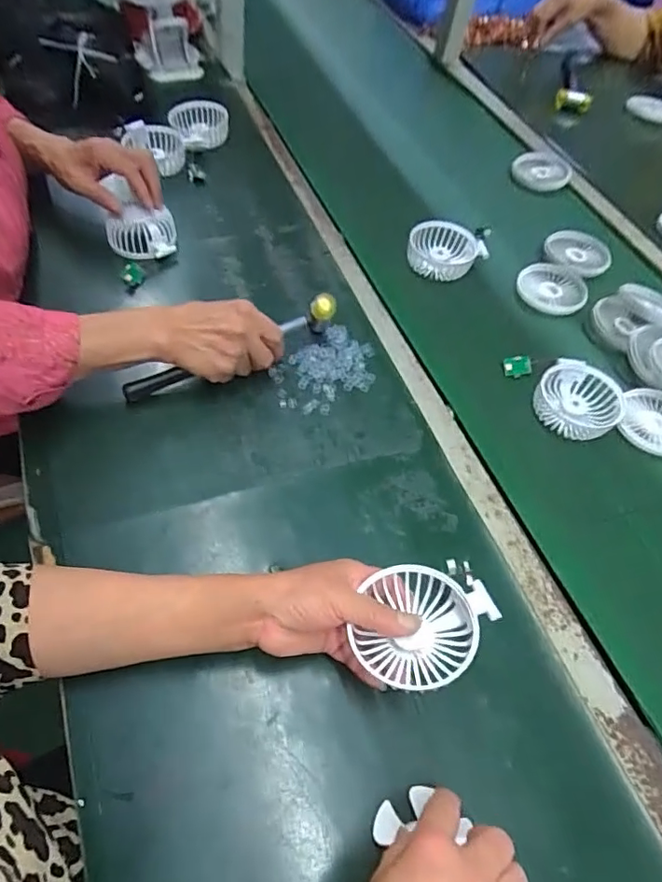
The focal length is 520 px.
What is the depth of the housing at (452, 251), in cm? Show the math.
Edges: (406, 252), (488, 252)
Physical size ≈ 11.2 cm
Apparent size = 488 - 406 = 82 px
Distance = focal length · physical size / apparent size = 520 · 11.2 / 82 = 71.0 cm
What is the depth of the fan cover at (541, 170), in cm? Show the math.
Edges: (510, 173), (572, 173)
Physical size ≈ 9.9 cm
Apparent size = 572 - 510 = 62 px
Distance = focal length · physical size / apparent size = 520 · 9.9 / 62 = 83.0 cm
